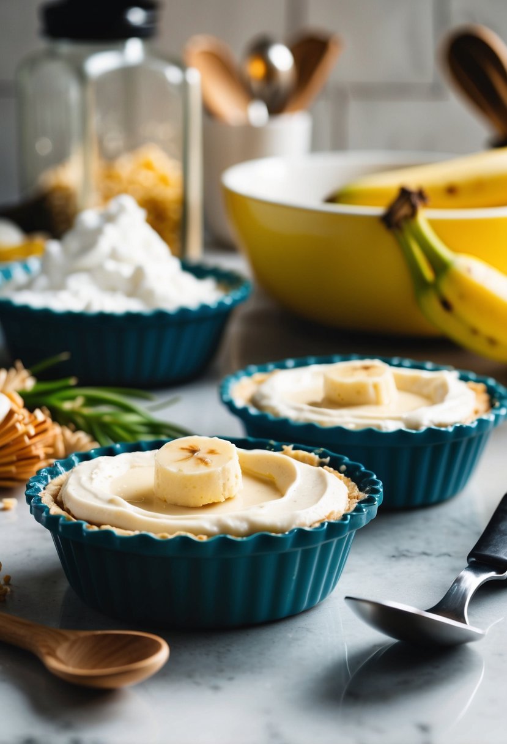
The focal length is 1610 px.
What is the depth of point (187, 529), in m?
0.572
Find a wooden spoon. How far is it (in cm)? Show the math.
Position in the image: (218, 79)
Endpoints: (197, 34), (240, 123)
Apparent size = sqrt((240 - 197)^2 + (123 - 34)^2) = 99 px
Physical size: about 7.6 cm
Distance from the camera = focal length * physical size / apparent size = 1610 * 7.6 / 99 = 123.6 cm
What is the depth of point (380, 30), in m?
1.459
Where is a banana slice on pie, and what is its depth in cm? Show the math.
Position in the image: (197, 471)
Endpoints: (155, 475), (240, 467)
Apparent size = sqrt((240 - 155)^2 + (475 - 467)^2) = 85 px
Physical size: about 3.2 cm
Distance from the camera = focal length * physical size / apparent size = 1610 * 3.2 / 85 = 60.6 cm
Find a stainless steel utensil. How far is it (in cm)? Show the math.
Position in the image: (269, 73)
Endpoints: (262, 37), (277, 113)
Apparent size = sqrt((277 - 262)^2 + (113 - 37)^2) = 77 px
Physical size: about 5.8 cm
Distance from the camera = focal length * physical size / apparent size = 1610 * 5.8 / 77 = 121.3 cm
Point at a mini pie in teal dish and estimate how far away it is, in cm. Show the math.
Position in the image: (204, 563)
Endpoints: (62, 560), (347, 554)
Apparent size = sqrt((347 - 62)^2 + (560 - 554)^2) = 285 px
Physical size: about 10.3 cm
Distance from the camera = focal length * physical size / apparent size = 1610 * 10.3 / 285 = 58.2 cm
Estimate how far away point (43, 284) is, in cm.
86.0
